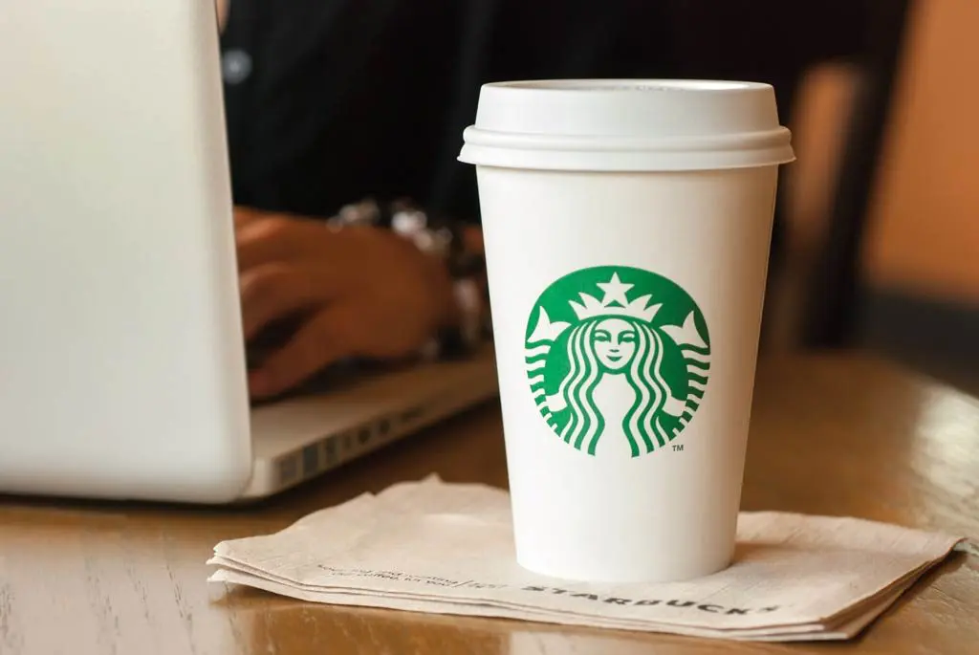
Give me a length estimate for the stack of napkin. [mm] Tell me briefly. Probably 208 mm.
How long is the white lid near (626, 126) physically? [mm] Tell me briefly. Approximately 84 mm.
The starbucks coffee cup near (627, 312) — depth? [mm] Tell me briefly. Around 488 mm.
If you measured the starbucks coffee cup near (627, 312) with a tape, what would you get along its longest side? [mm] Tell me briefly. About 136 mm, I think.
